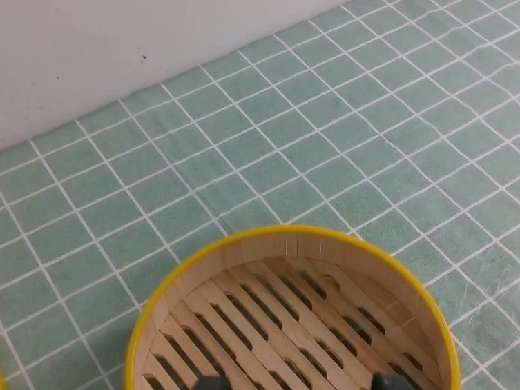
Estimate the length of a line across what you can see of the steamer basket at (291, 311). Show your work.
Physical size: about 22.1 cm
Opposite edges: (126, 363), (456, 359)
Size in the image = sqrt((456 - 126)^2 + (363 - 359)^2) = 330 px
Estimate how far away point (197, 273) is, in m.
0.476
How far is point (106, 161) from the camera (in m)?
0.605
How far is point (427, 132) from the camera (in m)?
0.625
